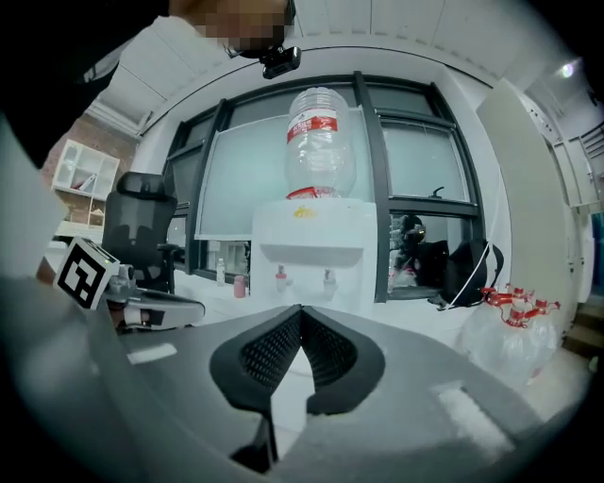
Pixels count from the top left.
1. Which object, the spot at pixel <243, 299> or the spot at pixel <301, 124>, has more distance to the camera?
spot at pixel <243, 299>
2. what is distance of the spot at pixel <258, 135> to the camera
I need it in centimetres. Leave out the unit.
119.5
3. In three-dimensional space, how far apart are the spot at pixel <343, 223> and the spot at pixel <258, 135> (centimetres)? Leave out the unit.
142.5
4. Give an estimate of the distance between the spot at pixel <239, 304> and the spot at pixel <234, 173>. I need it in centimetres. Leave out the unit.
113.9
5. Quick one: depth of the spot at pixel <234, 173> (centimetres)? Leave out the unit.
122.0
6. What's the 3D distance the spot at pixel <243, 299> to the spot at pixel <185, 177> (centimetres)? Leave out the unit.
169.4
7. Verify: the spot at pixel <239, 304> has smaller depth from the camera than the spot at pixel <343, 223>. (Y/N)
N
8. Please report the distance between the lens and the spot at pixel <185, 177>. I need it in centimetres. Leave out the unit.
142.6
